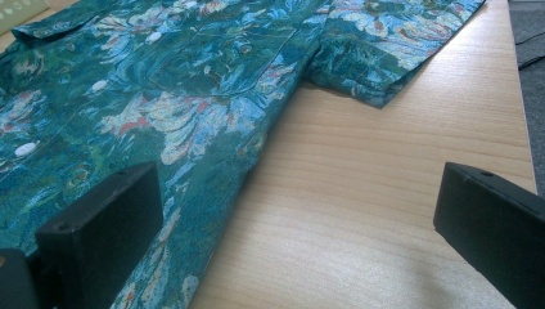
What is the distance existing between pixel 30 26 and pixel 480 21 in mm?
462

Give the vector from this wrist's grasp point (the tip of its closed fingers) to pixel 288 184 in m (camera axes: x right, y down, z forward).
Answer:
(0.000, 0.009, 0.033)

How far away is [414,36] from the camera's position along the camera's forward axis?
19.8 centimetres

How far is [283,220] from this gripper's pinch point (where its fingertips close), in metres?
0.033

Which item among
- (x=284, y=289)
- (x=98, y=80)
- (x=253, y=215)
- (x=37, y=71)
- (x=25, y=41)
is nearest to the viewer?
(x=284, y=289)

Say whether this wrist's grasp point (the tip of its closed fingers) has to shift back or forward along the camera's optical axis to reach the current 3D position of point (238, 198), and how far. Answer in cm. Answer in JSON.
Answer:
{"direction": "forward", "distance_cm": 3.4}

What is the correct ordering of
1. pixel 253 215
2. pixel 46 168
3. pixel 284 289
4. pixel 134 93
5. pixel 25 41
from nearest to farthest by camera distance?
pixel 284 289
pixel 253 215
pixel 46 168
pixel 134 93
pixel 25 41

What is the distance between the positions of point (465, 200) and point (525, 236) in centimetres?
1.6

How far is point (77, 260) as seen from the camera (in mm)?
56

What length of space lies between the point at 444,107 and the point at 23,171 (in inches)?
10.58

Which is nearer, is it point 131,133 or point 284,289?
point 284,289

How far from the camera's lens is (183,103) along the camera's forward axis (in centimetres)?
19.8

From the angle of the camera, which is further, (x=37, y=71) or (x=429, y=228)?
(x=37, y=71)

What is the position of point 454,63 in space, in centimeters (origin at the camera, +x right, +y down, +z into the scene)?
(11.6, -5.8, 17.7)

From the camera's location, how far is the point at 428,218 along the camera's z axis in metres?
0.121

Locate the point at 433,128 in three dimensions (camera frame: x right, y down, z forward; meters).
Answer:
(0.087, -0.014, 0.149)

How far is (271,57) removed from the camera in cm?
21.4

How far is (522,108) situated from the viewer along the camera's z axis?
14.6 cm

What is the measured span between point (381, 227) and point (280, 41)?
16.7 centimetres

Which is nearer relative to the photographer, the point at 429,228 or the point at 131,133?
the point at 429,228

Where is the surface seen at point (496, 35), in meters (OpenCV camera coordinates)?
(0.151, -0.080, 0.187)

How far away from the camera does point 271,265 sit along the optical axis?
0.121m

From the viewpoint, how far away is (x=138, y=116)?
19.9 centimetres

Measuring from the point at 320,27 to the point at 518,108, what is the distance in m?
0.144

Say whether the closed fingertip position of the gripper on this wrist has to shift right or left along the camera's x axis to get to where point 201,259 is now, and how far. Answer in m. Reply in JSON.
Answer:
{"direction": "left", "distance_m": 0.038}

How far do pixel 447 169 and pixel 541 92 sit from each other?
1.261 m

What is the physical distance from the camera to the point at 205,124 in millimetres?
178
